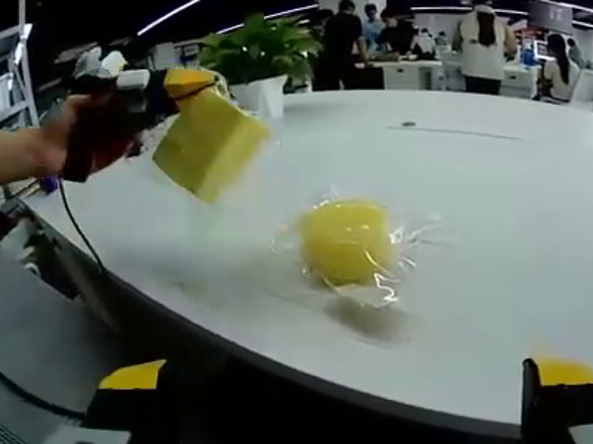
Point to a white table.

x=568, y=250

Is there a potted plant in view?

Yes.

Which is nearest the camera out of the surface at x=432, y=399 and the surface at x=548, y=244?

The surface at x=432, y=399.

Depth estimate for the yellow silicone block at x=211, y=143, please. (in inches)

Around 9.9in.

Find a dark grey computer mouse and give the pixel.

Not visible.

